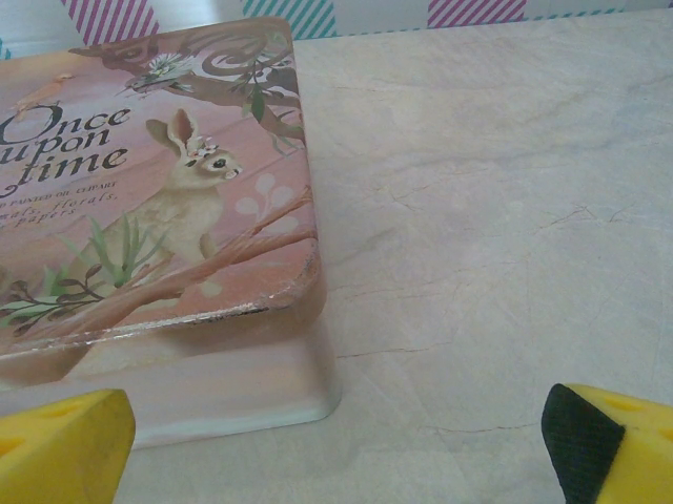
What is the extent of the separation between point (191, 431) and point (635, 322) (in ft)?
0.61

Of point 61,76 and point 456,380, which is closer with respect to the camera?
point 456,380

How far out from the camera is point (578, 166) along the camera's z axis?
235mm

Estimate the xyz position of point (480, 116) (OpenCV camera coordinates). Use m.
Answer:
(0.100, -0.093, 0.277)

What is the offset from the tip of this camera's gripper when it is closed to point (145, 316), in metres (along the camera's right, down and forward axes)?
(-0.046, -0.020, 0.005)

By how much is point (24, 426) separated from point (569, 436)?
105mm

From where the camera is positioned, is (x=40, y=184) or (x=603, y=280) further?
(x=603, y=280)

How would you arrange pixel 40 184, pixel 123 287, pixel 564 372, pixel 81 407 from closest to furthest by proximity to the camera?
pixel 81 407 < pixel 123 287 < pixel 40 184 < pixel 564 372

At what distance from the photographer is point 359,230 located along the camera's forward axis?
223mm

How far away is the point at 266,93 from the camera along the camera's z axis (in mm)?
158

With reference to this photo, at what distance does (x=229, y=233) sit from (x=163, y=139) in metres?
0.06

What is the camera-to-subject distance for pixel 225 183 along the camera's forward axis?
12.5 centimetres

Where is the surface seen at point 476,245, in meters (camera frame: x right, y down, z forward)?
(0.073, -0.004, 0.207)

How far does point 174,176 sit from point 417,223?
0.13 m

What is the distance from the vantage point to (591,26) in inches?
13.32

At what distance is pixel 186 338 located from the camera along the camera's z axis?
0.10m

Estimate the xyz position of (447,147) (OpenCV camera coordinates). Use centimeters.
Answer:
(7.3, -6.7, 25.9)

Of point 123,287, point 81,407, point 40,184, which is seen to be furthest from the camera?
point 40,184

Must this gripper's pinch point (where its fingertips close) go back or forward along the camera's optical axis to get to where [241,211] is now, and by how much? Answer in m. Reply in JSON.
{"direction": "forward", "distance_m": 0.023}

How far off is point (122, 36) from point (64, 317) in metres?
0.42

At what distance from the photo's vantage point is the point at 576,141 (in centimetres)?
25.0

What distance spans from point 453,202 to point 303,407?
13.8cm

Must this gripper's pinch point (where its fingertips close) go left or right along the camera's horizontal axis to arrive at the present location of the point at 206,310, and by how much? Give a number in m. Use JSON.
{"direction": "left", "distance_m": 0.031}

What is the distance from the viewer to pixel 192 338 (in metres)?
0.10

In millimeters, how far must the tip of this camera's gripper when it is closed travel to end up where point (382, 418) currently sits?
74

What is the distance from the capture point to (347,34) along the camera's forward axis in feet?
1.32

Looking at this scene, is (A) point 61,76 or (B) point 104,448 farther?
(A) point 61,76
